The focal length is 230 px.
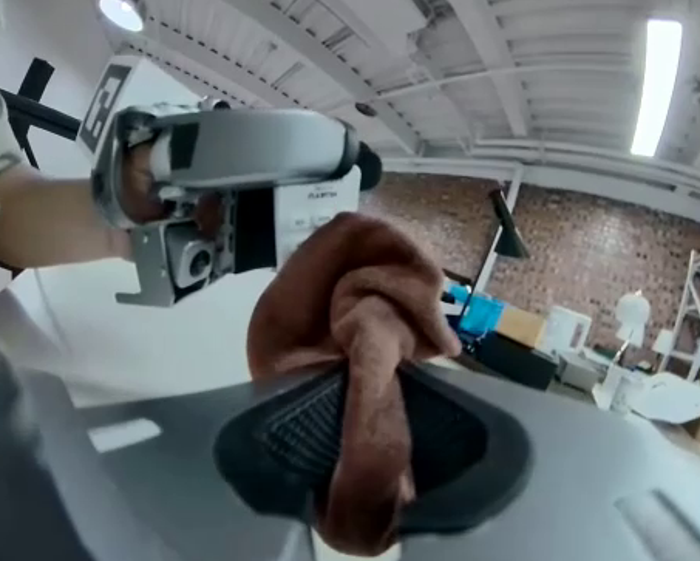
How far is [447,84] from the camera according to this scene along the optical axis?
1.89 m

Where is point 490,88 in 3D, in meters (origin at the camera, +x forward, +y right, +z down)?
(1.676, 1.438, -1.978)

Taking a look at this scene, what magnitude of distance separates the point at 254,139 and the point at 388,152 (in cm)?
477.1

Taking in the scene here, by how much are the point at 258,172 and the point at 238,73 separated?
4.88m

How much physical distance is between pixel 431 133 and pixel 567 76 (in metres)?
2.23

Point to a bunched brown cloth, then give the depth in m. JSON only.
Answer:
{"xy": [353, 280], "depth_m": 0.112}

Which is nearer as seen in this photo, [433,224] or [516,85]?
[516,85]

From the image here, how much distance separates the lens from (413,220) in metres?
3.46

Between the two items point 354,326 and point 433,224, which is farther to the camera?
point 433,224

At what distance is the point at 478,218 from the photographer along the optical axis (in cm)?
268.7

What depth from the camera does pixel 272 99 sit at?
3.46m

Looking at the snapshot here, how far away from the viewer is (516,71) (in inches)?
41.43

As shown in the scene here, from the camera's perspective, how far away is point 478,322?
2.790ft

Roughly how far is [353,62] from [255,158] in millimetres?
3357

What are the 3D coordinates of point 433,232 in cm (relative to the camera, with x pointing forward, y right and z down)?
(316.1, 119.7, -67.9)

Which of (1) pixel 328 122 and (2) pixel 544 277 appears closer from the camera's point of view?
(1) pixel 328 122

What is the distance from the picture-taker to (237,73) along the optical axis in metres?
2.92

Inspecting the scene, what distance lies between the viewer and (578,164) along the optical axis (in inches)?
67.59
